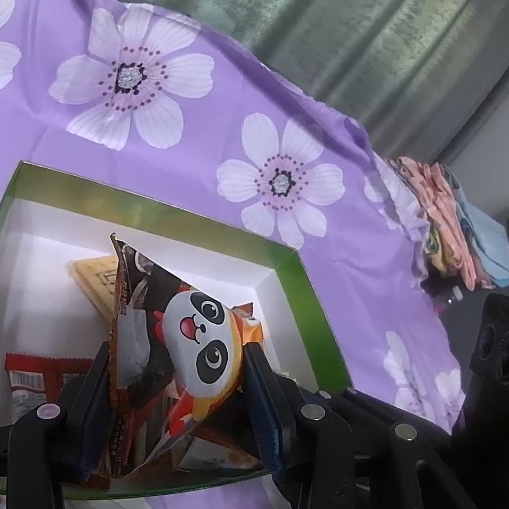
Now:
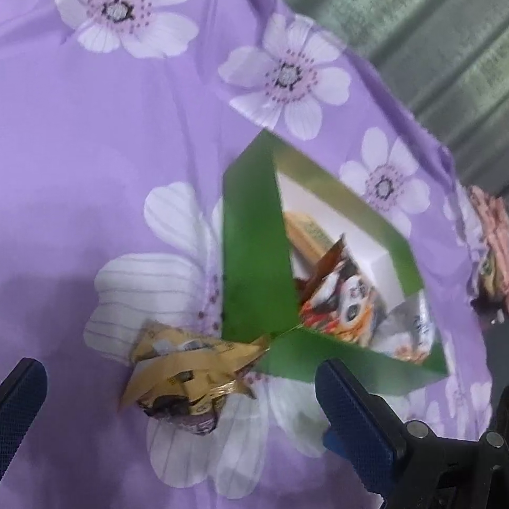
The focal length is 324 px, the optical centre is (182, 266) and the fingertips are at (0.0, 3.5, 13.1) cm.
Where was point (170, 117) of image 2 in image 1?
out of view
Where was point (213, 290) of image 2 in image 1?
out of view
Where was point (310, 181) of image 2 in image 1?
[131, 211]
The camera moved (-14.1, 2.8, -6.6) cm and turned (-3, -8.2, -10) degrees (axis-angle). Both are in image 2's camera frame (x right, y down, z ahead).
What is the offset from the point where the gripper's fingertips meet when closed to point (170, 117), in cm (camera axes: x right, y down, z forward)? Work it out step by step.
In image 1: out of view, so can't triangulate
Estimated depth ≈ 30.0 cm
Right of the camera ≈ -1.2 cm
Down from the camera ≈ -14.9 cm
From the fingertips = (right, down, depth) - fingertips = (-1.2, -14.9, 30.0) - (0.0, 3.5, 13.1) = (-1.2, -18.4, 16.9) cm
Between the fingers? no
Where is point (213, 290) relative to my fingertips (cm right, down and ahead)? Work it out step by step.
In image 1: out of view, so can't triangulate
Estimated depth ≈ 22.5 cm
Right of the camera = (x - centre x) * depth / focal length = (213 - 182) * 22.5 / 324 = 2.2 cm
Down from the camera = (y - centre y) * depth / focal length = (290 - 266) * 22.5 / 324 = 1.7 cm
From the fingertips = (right, down, depth) - fingertips = (2.2, 1.7, 22.5) - (0.0, 3.5, 13.1) = (2.2, -1.8, 9.4) cm
Between the fingers? no
